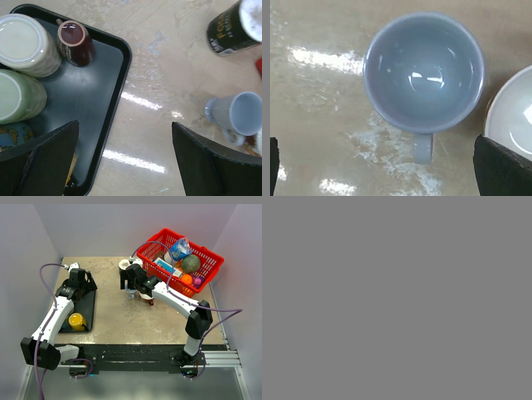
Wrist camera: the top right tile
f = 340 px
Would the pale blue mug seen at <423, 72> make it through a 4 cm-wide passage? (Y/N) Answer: N
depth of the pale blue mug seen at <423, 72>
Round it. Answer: 0.31 m, roughly.
